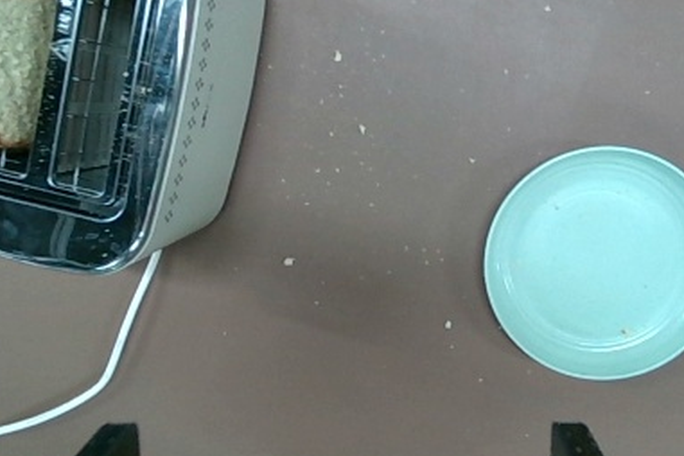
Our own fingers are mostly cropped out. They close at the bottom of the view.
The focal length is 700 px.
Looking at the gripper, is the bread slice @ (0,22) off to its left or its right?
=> left
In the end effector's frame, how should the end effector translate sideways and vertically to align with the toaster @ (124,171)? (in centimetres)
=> left by 15.7 centimetres and up by 4.0 centimetres
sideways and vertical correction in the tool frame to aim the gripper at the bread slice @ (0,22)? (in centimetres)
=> left by 22.2 centimetres and up by 13.1 centimetres
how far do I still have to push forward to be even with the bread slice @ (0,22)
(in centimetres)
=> 25.8 centimetres
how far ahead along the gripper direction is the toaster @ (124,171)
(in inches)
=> 10.8 inches
